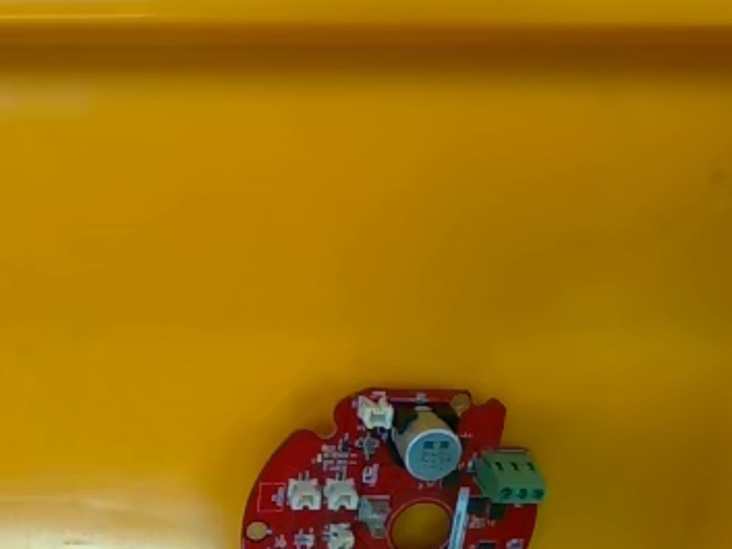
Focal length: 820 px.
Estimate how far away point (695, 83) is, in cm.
21.2
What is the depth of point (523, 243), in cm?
22.5
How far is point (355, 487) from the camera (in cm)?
23.5
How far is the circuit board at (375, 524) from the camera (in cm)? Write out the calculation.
Actual size ≈ 9.0 cm
Opposite edges: (243, 524), (533, 524)
Apparent size = 533 - 243 = 290 px
Distance from the camera = focal length * actual size / apparent size = 820 * 9.0 / 290 = 25.4 cm
